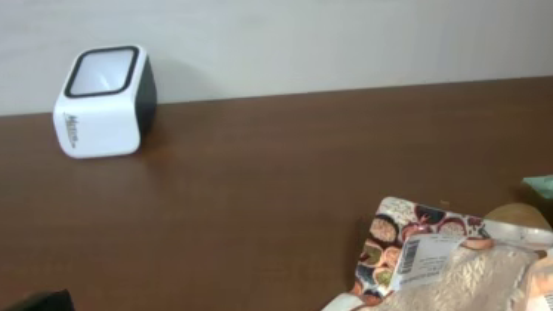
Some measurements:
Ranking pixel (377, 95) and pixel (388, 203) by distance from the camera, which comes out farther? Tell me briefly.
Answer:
Out of pixel (377, 95) and pixel (388, 203), the one further from the camera is pixel (377, 95).
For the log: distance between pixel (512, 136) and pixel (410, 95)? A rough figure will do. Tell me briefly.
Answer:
Taking depth into account, pixel (512, 136) and pixel (410, 95) are 14cm apart.
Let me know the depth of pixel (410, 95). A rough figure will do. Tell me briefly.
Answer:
Pixel (410, 95) is at a depth of 58cm.
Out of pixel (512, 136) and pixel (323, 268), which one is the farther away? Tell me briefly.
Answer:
Given pixel (512, 136) and pixel (323, 268), the farther one from the lens is pixel (512, 136).
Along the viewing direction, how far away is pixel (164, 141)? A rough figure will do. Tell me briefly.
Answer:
The distance between the lens and pixel (164, 141) is 55cm.
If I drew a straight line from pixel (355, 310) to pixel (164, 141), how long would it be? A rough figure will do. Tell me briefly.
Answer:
The real-world distance between pixel (355, 310) and pixel (164, 141) is approximately 33cm.
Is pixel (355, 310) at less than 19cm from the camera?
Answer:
no
